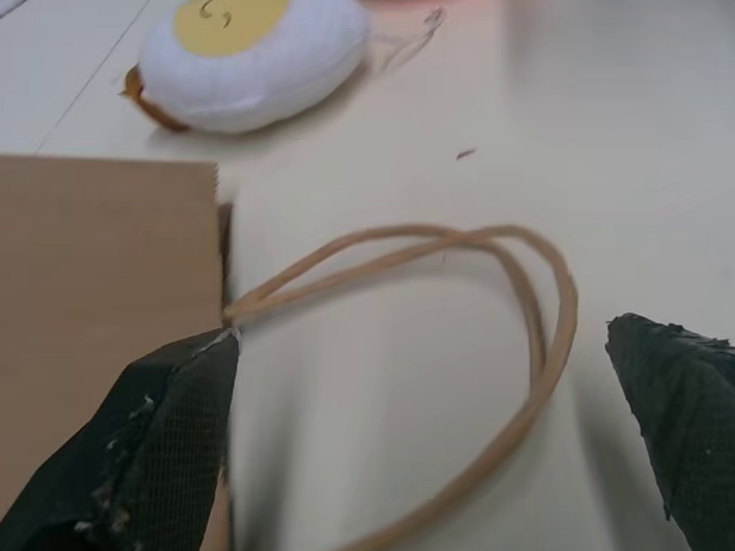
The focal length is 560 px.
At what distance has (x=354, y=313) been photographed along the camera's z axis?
0.156 metres

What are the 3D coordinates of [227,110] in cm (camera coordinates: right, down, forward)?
(-5.1, -6.1, 20.9)

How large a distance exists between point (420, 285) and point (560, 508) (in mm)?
68

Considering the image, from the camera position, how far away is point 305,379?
14.8 cm

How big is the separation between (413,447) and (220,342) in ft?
0.178

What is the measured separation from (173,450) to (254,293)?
0.097m

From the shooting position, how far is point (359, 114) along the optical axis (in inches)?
8.64

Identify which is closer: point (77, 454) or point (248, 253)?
point (77, 454)

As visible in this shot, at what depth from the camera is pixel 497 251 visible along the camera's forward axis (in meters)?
0.152

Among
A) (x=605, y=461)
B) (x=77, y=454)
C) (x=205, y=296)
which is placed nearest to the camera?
(x=77, y=454)

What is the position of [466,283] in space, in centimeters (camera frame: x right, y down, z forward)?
(2.7, 0.2, 14.9)

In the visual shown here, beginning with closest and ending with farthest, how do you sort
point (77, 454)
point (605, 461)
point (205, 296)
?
point (77, 454) → point (605, 461) → point (205, 296)

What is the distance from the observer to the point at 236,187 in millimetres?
214

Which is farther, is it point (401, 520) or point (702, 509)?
point (401, 520)

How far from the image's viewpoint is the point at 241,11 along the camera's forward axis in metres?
0.204

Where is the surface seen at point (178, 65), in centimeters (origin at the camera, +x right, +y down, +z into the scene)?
(-6.8, -7.6, 20.7)

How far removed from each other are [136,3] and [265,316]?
32.1 cm

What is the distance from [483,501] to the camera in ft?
0.374

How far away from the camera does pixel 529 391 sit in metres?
0.125

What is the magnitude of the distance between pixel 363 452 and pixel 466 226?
0.071 meters

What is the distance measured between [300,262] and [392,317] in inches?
1.46

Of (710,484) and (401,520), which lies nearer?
(710,484)

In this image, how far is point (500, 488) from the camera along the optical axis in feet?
0.375
